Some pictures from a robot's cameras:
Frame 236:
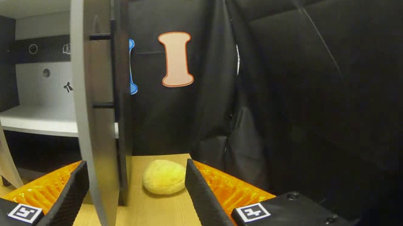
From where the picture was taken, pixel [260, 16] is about 0.241 m away.
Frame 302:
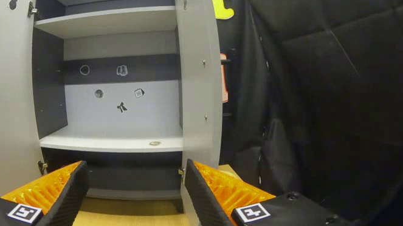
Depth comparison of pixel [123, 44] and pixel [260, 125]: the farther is pixel [260, 125].
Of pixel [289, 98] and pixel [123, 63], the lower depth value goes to pixel [123, 63].
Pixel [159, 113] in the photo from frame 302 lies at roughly 0.300 m from the camera.
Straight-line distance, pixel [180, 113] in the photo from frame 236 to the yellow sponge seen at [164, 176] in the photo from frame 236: 0.164 m.
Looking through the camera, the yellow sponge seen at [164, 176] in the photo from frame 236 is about 0.254 m away.
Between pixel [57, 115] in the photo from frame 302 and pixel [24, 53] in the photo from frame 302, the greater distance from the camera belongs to pixel [57, 115] in the photo from frame 302.
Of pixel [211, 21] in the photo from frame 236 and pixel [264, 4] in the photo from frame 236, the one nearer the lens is pixel [264, 4] in the photo from frame 236.
